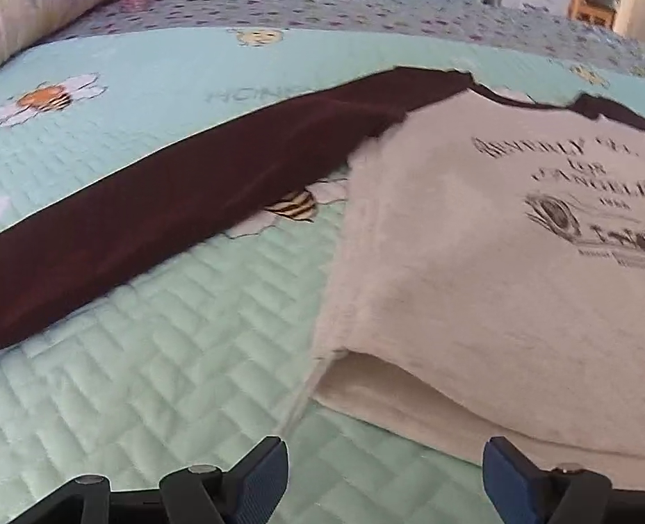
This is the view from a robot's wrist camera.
I'm trying to tell which is farther from the camera, point x=165, y=283 or point x=71, y=201.
Between point x=165, y=283 and point x=71, y=201, the more distant from the lens is point x=71, y=201.
Of point x=119, y=424 and point x=317, y=523, which sits deeper in the scene?
Of point x=119, y=424 and point x=317, y=523, the one with the larger depth is point x=119, y=424.
Measure point x=272, y=466 to point x=44, y=121, straight line.
The Euclidean distance from point x=272, y=466 to point x=44, y=121 measures 52.4 centimetres.
Estimate depth: point x=44, y=121.
In camera coordinates, point x=44, y=121 has a depth of 49.8 centimetres.
how far point x=71, y=201 from point x=119, y=424
From point x=71, y=201 to point x=119, y=424 it is 19.6 centimetres.
distance from camera to point x=272, y=466?
The estimated depth of point x=272, y=466 from the camera is 11.9 centimetres.
how far away is point x=117, y=368 from the camera in this shot
The image puts point x=117, y=368 at a depth of 23.2 centimetres.
